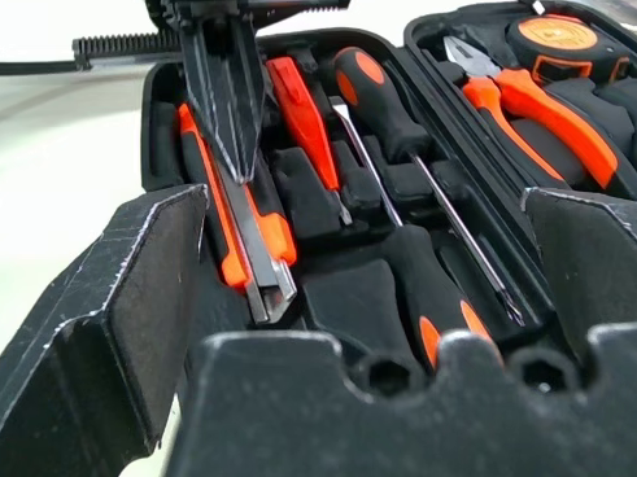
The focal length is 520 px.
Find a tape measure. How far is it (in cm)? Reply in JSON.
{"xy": [555, 34], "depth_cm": 31.2}
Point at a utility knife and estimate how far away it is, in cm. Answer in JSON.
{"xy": [249, 248], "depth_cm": 19.9}
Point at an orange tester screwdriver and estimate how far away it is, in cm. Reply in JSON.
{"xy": [299, 117], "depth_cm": 25.5}
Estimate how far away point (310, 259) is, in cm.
21.3
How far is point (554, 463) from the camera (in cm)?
4.0
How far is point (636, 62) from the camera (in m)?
0.303
